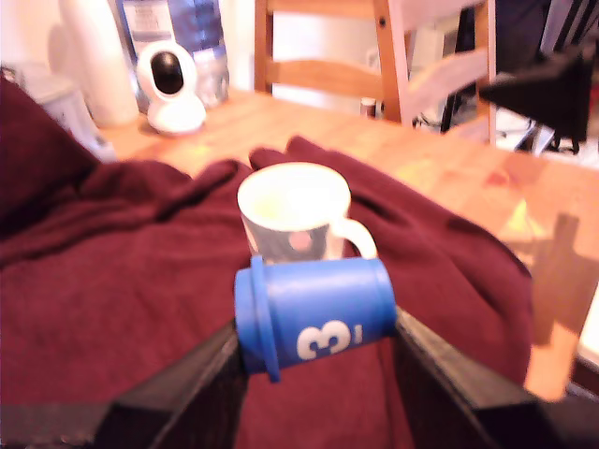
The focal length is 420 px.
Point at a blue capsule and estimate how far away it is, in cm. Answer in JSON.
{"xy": [314, 317], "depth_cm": 11.2}
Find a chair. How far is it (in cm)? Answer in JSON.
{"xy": [392, 58], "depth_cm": 62.7}
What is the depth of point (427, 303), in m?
0.301
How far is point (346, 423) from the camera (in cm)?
24.5
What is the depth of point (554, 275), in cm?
35.0
